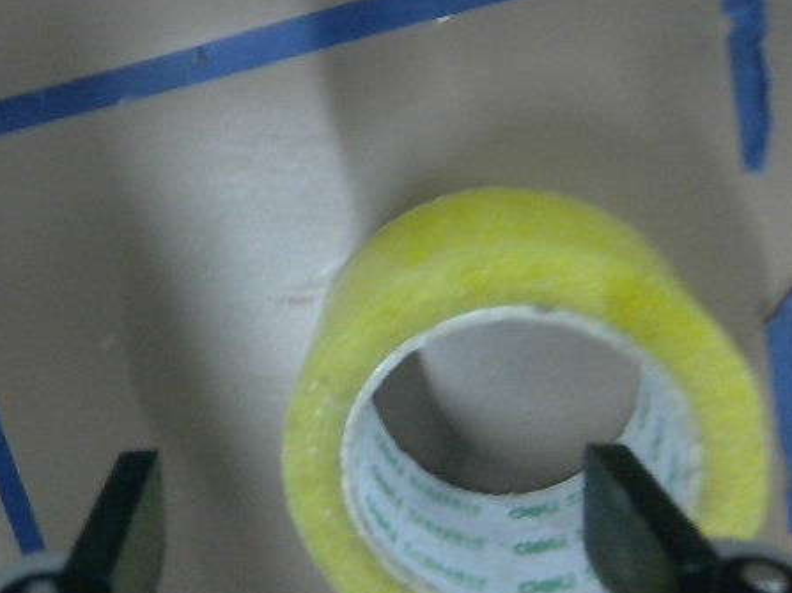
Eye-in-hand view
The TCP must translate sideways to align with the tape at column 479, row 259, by 2.4 cm to the right.
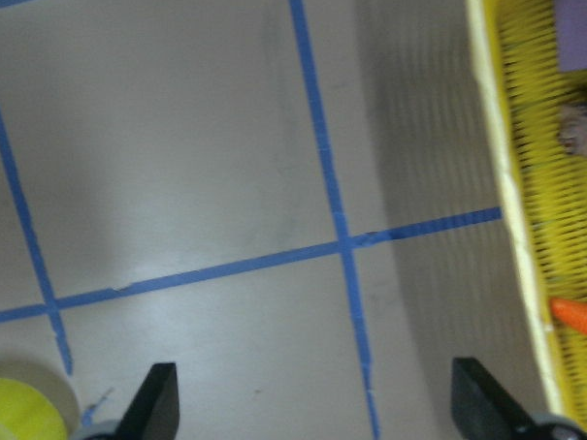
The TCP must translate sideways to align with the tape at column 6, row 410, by 22.4 cm to the left.
